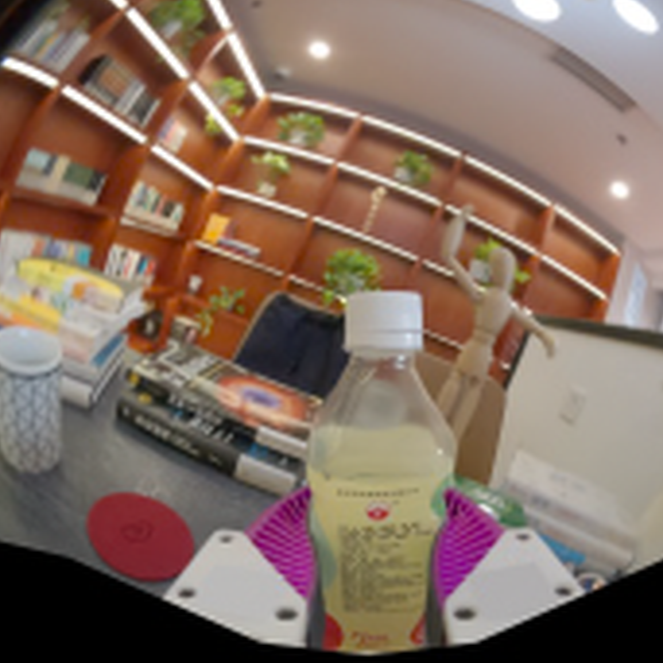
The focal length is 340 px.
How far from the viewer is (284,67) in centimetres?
199.3

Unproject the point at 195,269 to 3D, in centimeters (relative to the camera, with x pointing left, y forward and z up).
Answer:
(109.1, 252.6, 49.8)

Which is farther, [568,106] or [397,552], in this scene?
[568,106]

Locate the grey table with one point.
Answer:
[91, 459]

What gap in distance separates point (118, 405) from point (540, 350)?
1.28 m

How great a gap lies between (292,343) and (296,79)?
2.34m

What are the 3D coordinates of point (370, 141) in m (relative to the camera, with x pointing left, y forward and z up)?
(-0.259, 2.310, 1.471)

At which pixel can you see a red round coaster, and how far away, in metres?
[137, 529], 0.189 metres

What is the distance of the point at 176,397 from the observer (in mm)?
350

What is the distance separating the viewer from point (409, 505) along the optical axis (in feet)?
0.32

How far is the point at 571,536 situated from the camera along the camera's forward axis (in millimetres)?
284

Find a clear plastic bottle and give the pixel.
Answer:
(381, 459)

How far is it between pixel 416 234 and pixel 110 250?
2014 mm

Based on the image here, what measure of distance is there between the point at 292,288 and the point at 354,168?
0.96m

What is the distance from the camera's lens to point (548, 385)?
0.96m

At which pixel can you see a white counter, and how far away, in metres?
[653,420], 0.463 metres

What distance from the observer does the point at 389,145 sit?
2301 millimetres

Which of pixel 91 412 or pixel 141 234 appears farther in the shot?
pixel 141 234

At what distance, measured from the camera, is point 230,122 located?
205.5cm

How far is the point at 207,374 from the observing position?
1.439 ft

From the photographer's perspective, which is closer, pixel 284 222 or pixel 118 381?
pixel 118 381
